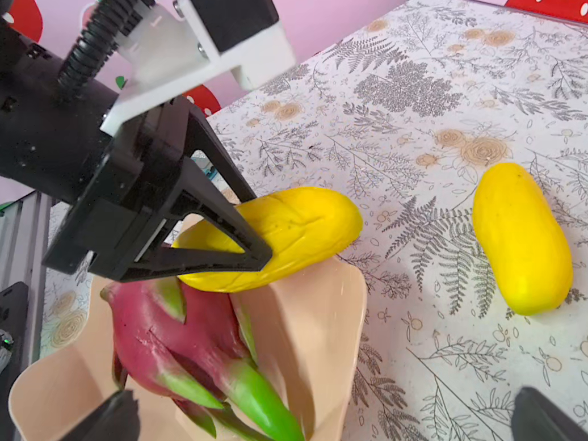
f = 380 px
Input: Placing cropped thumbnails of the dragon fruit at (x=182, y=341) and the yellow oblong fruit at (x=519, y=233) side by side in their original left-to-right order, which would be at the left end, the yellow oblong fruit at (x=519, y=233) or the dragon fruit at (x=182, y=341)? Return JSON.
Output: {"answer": "the dragon fruit"}
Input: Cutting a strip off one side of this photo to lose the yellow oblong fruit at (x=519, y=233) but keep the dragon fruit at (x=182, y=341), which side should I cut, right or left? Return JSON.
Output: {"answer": "right"}
